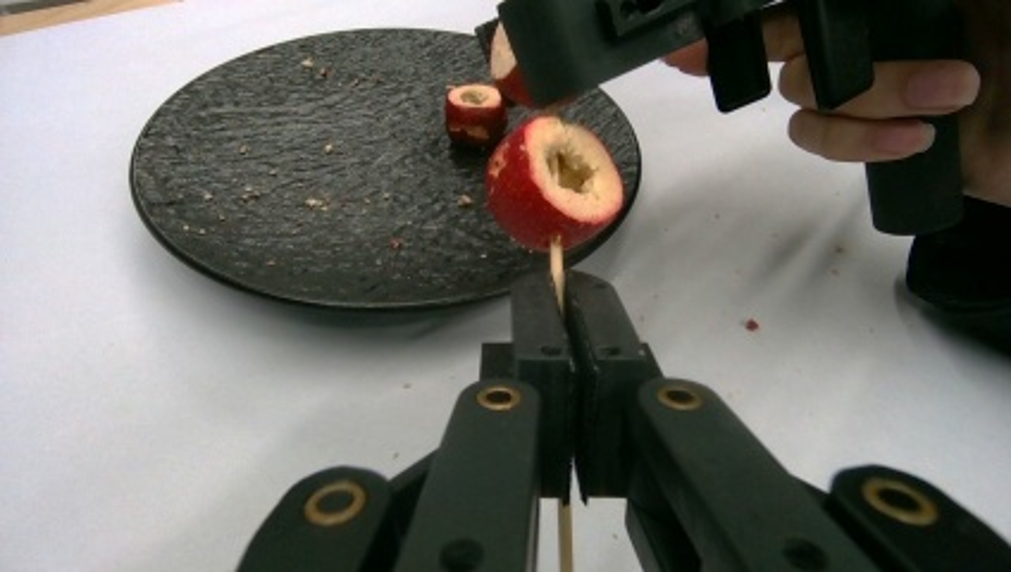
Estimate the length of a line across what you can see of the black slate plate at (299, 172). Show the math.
True span ≈ 13.4 cm
Edge pixels: (146, 221), (477, 150)
Span in the image = √((477 − 146)² + (221 − 150)²) = 339 px
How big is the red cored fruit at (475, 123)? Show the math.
True span ≈ 2.9 cm
Edge pixels: (475, 84), (475, 146)
Span in the image = 146 − 84 = 62 px
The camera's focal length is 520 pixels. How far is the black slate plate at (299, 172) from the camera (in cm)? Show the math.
Distance = focal length × true span / span in the image = 520 × 13.4 / 339 = 20.6 cm
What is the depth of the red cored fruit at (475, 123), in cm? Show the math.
Distance = focal length × true span / span in the image = 520 × 2.9 / 62 = 24.3 cm
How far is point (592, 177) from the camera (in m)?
0.125
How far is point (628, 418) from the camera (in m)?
0.075
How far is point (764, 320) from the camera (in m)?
0.198
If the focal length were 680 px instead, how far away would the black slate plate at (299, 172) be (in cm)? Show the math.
Distance = focal length × true span / span in the image = 680 × 13.4 / 339 = 26.9 cm
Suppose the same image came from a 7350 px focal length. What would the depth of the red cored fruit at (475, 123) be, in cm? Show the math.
Distance = focal length × true span / span in the image = 7350 × 2.9 / 62 = 343.8 cm
